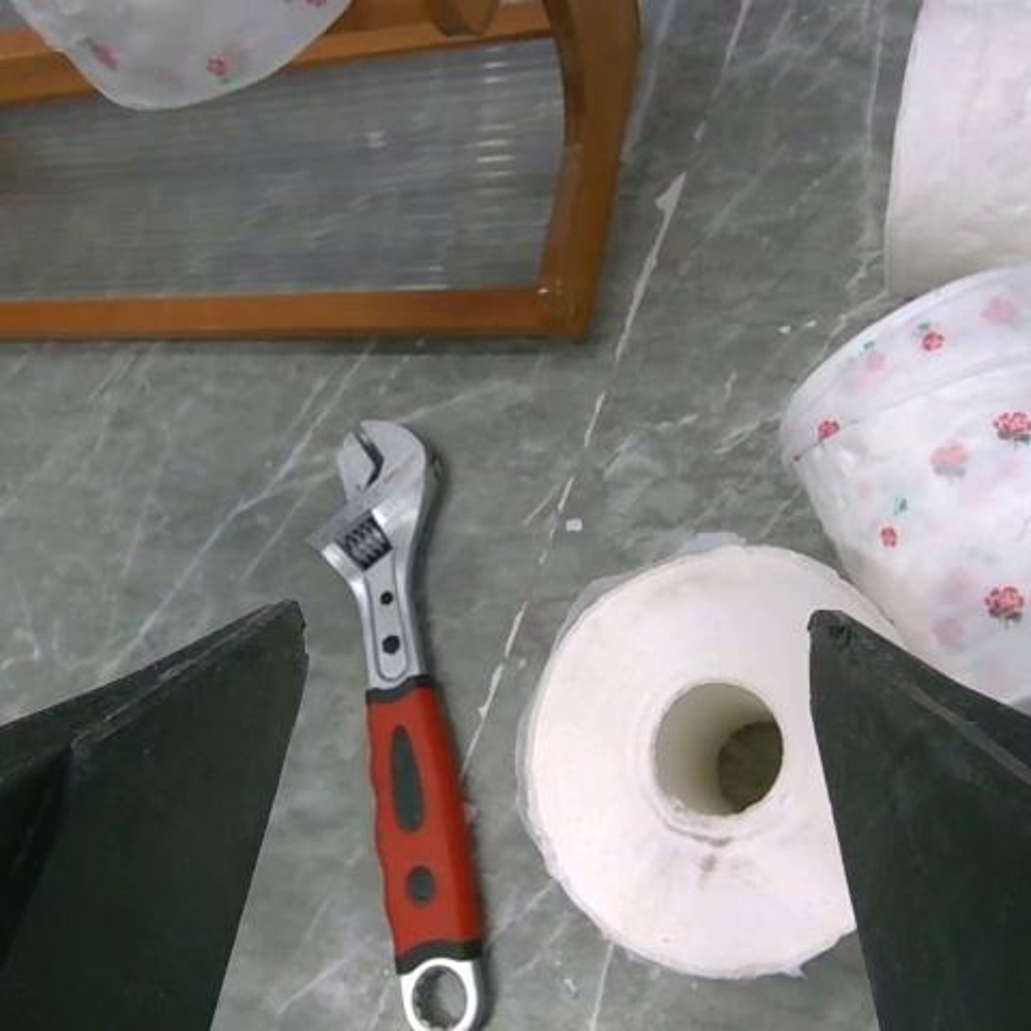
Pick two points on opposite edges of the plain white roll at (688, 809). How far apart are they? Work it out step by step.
True size: about 11.3 cm
Edge pixels: (664, 966), (731, 544)
Size in pixels = sqrt((731 - 664)^2 + (966 - 544)^2) = 427 px
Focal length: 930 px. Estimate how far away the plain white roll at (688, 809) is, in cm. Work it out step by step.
Distance = focal length * true size / size in pixels = 930 * 11.3 / 427 = 24.6 cm
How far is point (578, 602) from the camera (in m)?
0.384
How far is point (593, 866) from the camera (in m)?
0.250
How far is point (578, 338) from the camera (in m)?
0.416
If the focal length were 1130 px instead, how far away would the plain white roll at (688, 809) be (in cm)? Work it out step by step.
Distance = focal length * true size / size in pixels = 1130 * 11.3 / 427 = 29.9 cm
